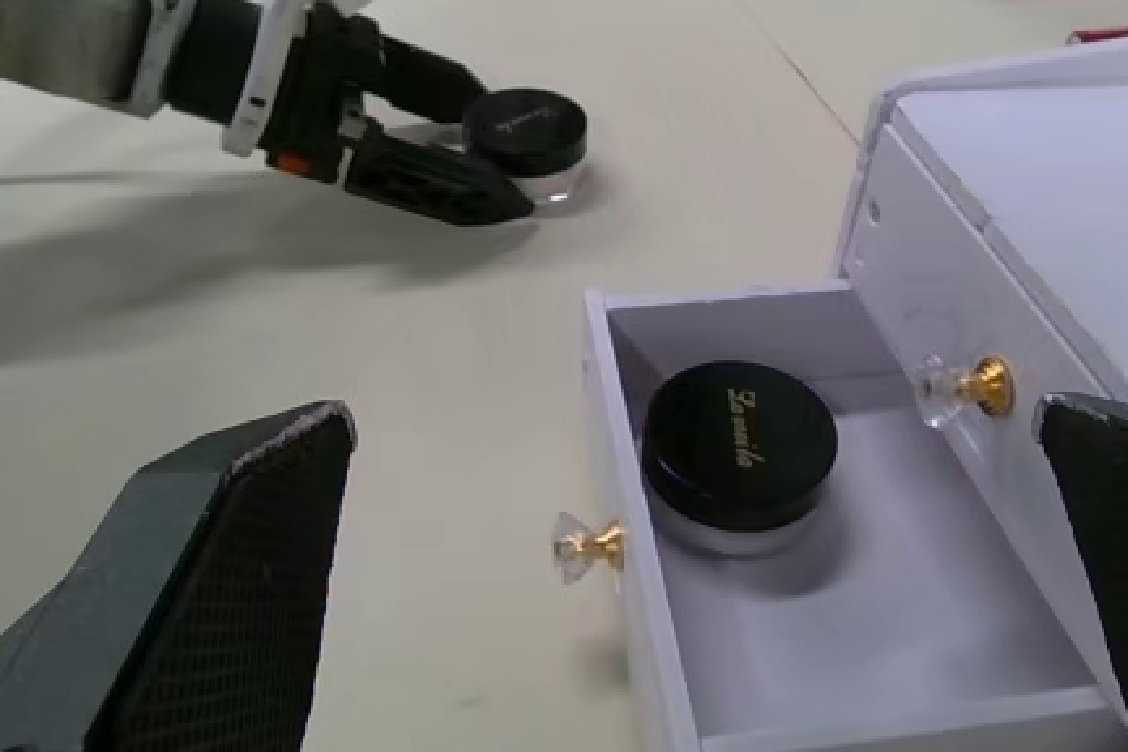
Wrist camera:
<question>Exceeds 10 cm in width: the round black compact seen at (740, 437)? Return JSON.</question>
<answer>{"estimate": false}</answer>
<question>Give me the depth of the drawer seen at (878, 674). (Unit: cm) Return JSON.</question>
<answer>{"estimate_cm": 26.8}</answer>
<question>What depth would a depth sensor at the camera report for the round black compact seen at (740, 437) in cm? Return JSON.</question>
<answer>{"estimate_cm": 27.8}</answer>
